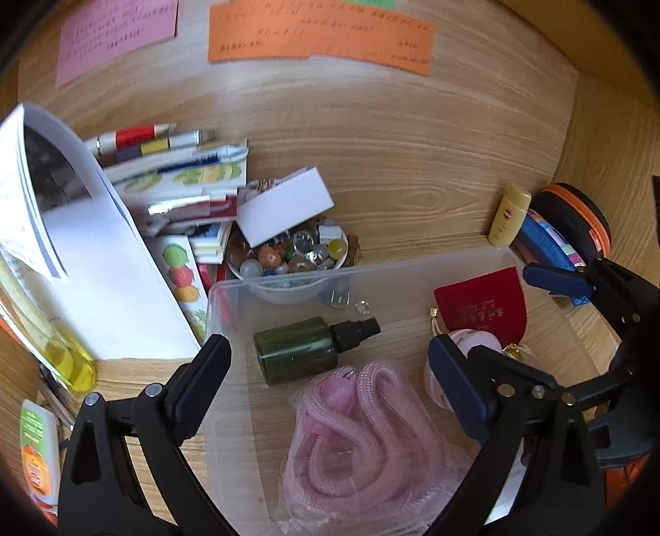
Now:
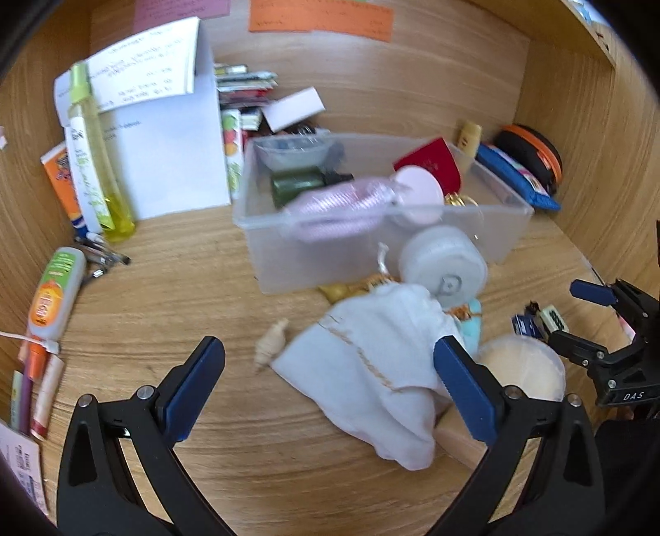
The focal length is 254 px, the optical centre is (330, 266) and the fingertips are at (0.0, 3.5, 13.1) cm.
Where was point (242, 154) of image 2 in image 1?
[207, 300]
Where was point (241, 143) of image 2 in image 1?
[201, 285]
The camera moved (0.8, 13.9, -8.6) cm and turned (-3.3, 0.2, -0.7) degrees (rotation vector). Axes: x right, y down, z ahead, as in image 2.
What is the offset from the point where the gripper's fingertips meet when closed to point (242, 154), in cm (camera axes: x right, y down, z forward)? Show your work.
Match in image 1: (207, 300)
Lens distortion: too large to triangulate
Estimated depth ~ 25.6 cm
Right of the camera ~ -9.9 cm
Down from the camera ~ -12.7 cm
From the fingertips = (right, down, depth) - fingertips = (-9.9, -12.7, 25.6) - (0.0, 3.5, 13.1) = (-9.9, -16.2, 12.5) cm
Between the fingers? no
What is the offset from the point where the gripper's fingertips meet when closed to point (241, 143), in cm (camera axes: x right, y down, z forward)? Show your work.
Match in image 1: (201, 285)
Lens distortion: too large to triangulate
Estimated depth ~ 24.6 cm
Right of the camera ~ -9.9 cm
Down from the camera ~ -13.7 cm
From the fingertips = (right, down, depth) - fingertips = (-9.9, -13.7, 24.6) - (0.0, 3.5, 13.1) = (-9.9, -17.2, 11.5) cm
Between the fingers? no
